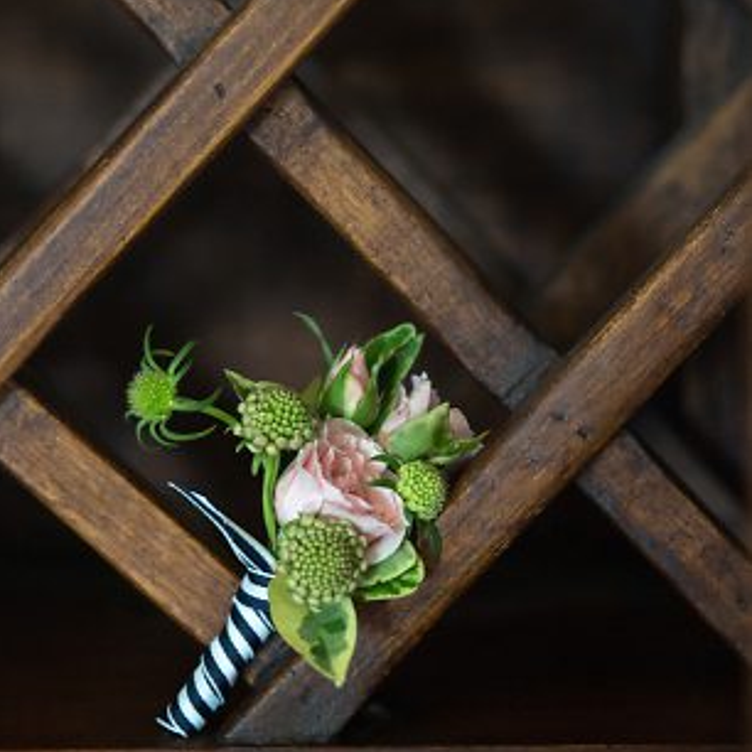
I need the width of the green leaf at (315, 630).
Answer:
1.7 centimetres
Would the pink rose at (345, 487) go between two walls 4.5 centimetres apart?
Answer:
yes
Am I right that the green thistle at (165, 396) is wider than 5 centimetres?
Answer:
no
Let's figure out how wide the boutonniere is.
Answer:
8.3 centimetres
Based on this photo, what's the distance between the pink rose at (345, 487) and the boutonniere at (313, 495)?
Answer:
0.8 centimetres
